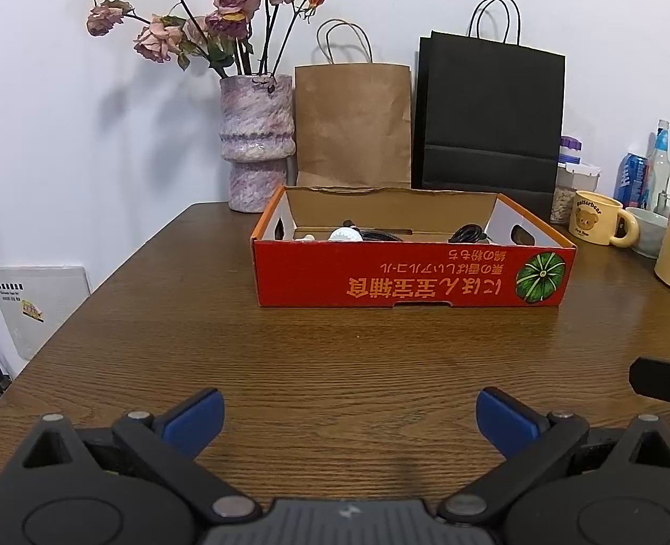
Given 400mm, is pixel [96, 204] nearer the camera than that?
no
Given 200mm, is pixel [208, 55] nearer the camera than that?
no
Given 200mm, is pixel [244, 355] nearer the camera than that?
no
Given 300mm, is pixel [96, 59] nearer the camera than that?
no
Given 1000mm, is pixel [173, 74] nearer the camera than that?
yes
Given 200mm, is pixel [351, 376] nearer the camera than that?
no
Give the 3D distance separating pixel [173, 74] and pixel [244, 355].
Around 645mm, point to point.
